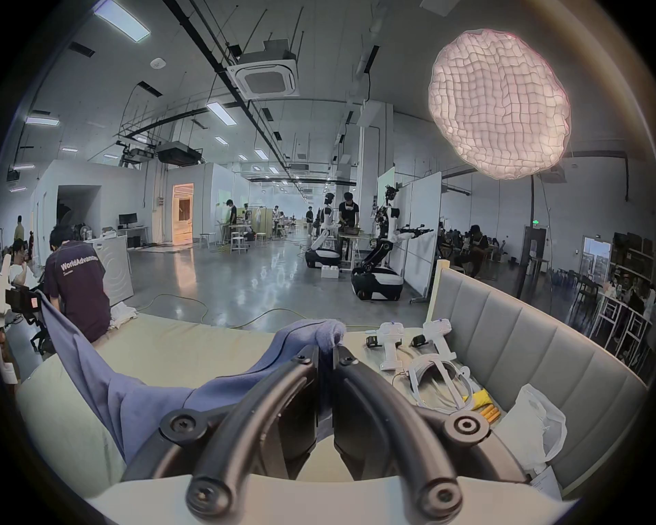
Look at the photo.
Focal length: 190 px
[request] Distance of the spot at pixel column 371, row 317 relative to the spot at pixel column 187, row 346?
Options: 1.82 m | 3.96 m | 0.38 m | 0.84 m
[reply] 1.82 m
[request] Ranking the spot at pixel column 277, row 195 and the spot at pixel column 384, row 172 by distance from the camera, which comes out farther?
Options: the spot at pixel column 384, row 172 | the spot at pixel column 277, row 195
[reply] the spot at pixel column 277, row 195
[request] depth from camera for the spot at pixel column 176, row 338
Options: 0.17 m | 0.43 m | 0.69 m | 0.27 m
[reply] 0.69 m
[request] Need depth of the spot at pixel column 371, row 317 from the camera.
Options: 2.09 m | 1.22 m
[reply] 2.09 m
